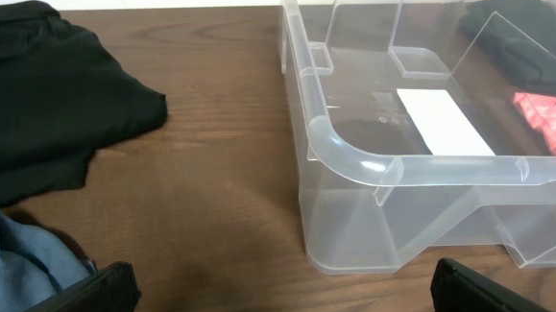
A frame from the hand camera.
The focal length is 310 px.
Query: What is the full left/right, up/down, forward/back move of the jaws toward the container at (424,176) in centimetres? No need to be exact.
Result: right 6 centimeters, then up 1 centimeter, then forward 4 centimeters
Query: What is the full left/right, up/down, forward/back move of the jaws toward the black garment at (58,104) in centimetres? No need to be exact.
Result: left 19 centimeters, then up 0 centimeters, then forward 20 centimeters
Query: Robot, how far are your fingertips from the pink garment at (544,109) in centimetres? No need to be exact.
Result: roughly 39 centimeters
